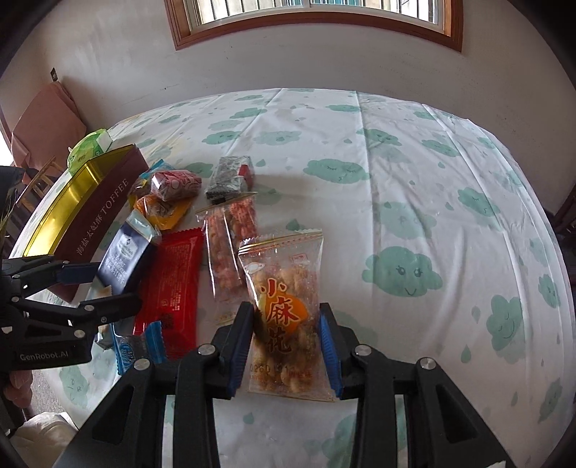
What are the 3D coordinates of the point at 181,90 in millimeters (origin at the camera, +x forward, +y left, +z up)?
(1042, 657, 1024)

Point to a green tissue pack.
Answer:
(88, 149)

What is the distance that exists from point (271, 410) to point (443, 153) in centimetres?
37.2

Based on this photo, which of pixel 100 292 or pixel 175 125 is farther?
pixel 175 125

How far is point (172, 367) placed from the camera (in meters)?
0.069

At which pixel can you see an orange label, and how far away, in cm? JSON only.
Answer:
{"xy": [284, 309], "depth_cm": 11.0}

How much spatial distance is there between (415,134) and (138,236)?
39.8 centimetres

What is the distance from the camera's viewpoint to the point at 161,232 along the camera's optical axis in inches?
7.67

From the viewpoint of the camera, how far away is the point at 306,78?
88.1 centimetres

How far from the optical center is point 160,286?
15.2cm

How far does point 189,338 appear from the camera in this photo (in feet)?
0.434

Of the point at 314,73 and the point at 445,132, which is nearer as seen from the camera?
the point at 445,132

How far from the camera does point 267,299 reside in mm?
114

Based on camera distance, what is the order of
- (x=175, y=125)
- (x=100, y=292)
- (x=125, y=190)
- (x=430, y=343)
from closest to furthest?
(x=430, y=343) → (x=100, y=292) → (x=125, y=190) → (x=175, y=125)

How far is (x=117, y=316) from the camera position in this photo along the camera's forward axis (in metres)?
0.117

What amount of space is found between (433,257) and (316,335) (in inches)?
5.05

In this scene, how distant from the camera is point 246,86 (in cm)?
98.5

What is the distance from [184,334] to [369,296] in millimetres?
131

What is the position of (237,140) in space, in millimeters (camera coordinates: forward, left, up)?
(290, 67, 157)

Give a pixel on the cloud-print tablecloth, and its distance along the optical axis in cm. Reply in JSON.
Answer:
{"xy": [396, 187], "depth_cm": 20.7}
